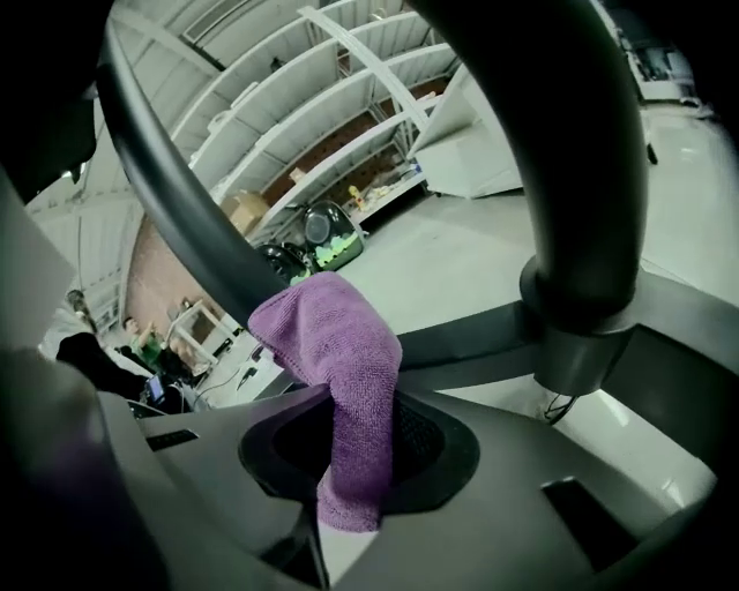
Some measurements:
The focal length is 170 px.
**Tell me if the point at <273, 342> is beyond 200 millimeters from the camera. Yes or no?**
No

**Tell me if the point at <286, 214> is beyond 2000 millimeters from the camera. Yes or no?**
No

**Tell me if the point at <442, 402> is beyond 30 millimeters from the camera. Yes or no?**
Yes

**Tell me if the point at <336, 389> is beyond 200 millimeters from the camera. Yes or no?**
No

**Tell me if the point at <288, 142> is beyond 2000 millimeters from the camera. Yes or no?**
No

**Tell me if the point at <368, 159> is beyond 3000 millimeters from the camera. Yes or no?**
No

